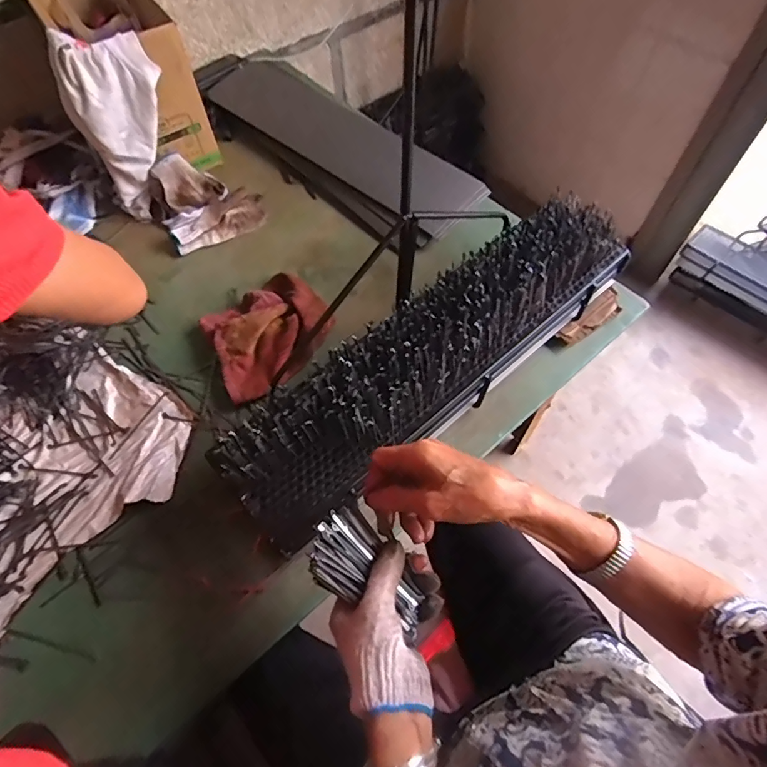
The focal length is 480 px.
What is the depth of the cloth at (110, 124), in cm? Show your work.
Endpoints: (132, 30), (129, 214)
True size ≈ 29.8 cm
Size in pixels = √((132 - 129)² + (214 - 30)²) = 184 px
Distance from the camera = focal length · true size / size in pixels = 480 · 29.8 / 184 = 77.7 cm
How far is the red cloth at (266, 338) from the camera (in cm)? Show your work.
Endpoints: (219, 365), (326, 302)
True size ≈ 18.0 cm
Size in pixels = √((326 - 219)² + (365 - 302)²) = 124 px
Distance from the camera = focal length · true size / size in pixels = 480 · 18.0 / 124 = 69.7 cm
